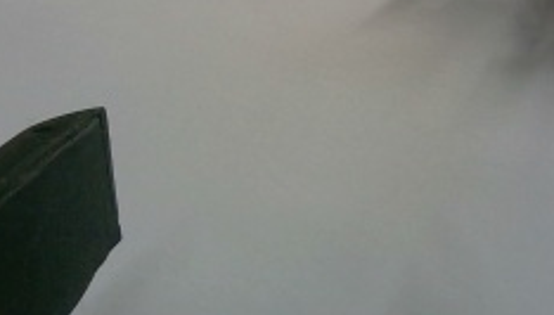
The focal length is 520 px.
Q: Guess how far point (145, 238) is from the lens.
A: Somewhere near 8.0 inches.
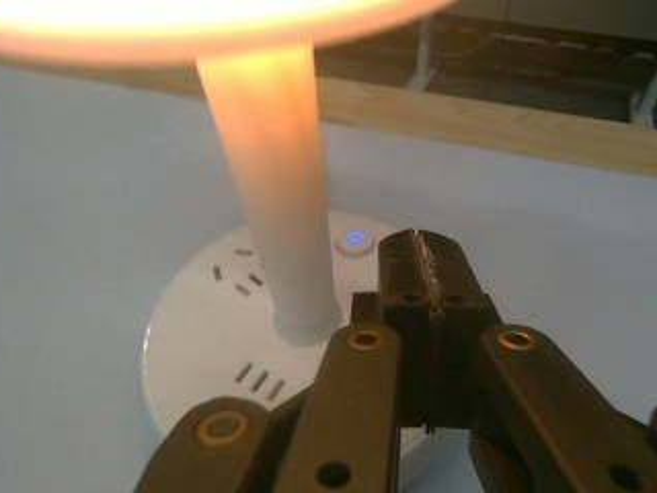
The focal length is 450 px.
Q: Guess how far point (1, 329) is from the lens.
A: Somewhere near 8.0 inches.
